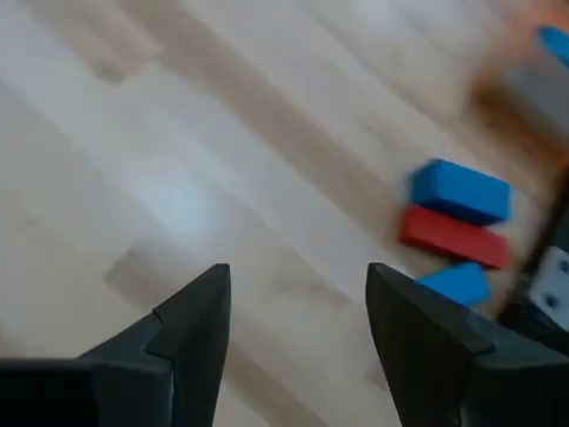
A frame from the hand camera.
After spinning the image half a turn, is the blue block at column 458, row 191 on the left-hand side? yes
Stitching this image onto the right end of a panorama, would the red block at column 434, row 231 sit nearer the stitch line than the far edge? no
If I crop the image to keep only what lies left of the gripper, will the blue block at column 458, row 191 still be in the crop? no
